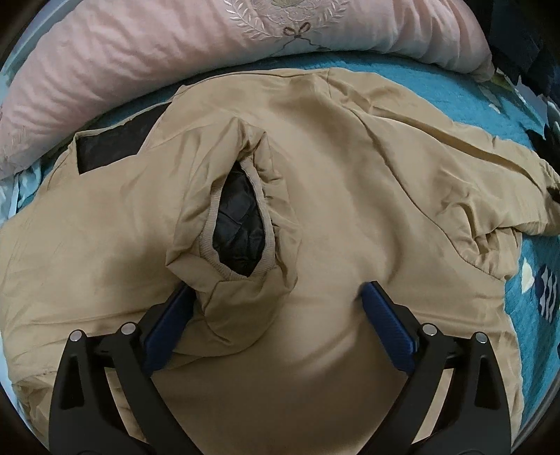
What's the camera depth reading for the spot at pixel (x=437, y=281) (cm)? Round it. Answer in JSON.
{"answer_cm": 10}
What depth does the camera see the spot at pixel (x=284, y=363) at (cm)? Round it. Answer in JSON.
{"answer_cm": 9}
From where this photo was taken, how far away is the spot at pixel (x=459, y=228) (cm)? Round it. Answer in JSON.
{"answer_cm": 11}
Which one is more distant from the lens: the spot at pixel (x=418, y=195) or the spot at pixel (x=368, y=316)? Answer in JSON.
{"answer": "spot at pixel (x=418, y=195)"}
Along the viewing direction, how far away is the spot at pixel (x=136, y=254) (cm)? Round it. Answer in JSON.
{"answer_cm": 10}
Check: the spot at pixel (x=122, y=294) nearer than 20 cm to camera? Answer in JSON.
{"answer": true}
